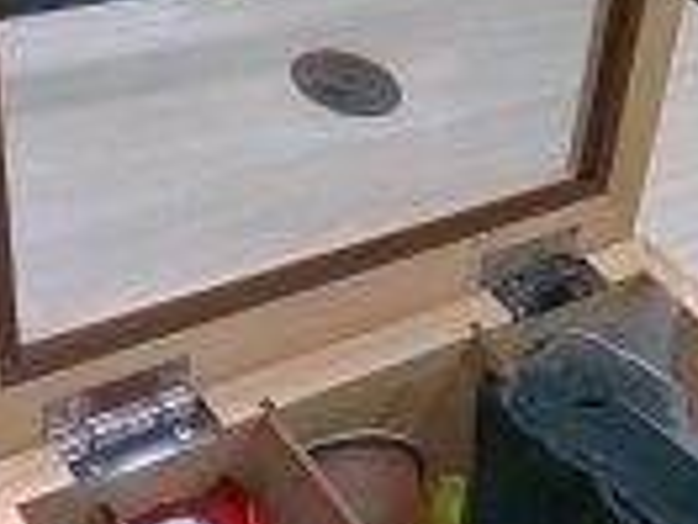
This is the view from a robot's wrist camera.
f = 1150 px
Find out if the spot at pixel [13, 463] is farther than 4 in from the camera
Yes
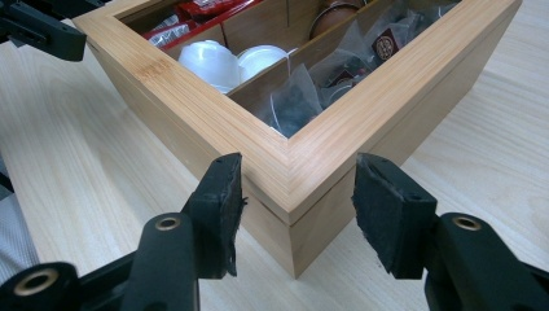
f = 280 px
Find out if the spot at pixel [430, 44] is farther than 3 in from the camera
Yes
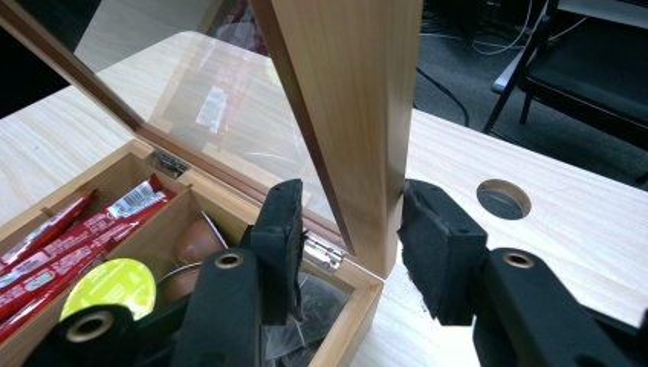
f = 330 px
Find out if the spot at pixel [336, 347] is farther than 3 in from the camera
Yes
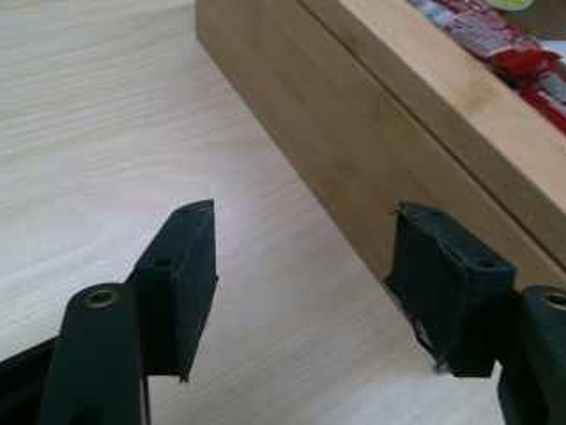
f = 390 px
Find out if the spot at pixel [345, 41] is farther than 4 in from the camera
Yes
